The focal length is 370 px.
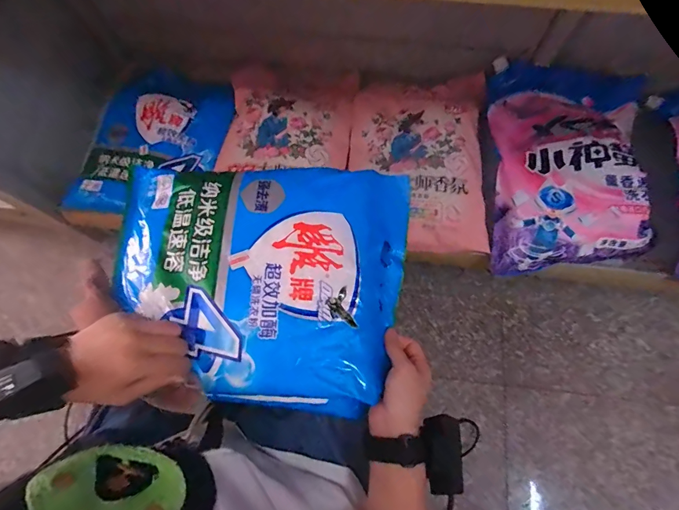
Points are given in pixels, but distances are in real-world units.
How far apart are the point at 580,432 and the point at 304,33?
955mm

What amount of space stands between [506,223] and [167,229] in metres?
0.533

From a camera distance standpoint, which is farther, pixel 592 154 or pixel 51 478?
pixel 592 154

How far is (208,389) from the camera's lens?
36.6 cm

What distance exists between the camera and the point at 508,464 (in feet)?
2.334

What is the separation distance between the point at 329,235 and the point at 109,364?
23.9cm

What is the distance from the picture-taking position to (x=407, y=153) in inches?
27.58

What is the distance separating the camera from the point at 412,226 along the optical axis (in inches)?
25.77

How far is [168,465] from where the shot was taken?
0.957ft

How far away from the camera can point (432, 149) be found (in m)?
0.695

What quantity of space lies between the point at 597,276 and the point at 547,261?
0.110m

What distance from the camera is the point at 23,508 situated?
226 millimetres

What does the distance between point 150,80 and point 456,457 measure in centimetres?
86.0

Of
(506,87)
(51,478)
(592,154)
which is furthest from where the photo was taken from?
(506,87)

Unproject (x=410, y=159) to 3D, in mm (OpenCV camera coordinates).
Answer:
(131, -178, 694)

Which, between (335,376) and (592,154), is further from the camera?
(592,154)

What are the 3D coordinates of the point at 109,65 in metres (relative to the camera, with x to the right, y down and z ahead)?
(-0.449, -0.370, 0.731)

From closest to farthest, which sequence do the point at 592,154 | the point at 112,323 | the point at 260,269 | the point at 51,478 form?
the point at 51,478, the point at 112,323, the point at 260,269, the point at 592,154

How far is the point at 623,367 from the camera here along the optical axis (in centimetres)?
75.6

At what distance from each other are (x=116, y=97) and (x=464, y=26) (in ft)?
2.299

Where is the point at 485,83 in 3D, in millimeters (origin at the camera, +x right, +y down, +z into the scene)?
(291, -343, 749)

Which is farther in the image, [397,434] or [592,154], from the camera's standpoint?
[592,154]

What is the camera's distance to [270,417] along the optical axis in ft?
1.405
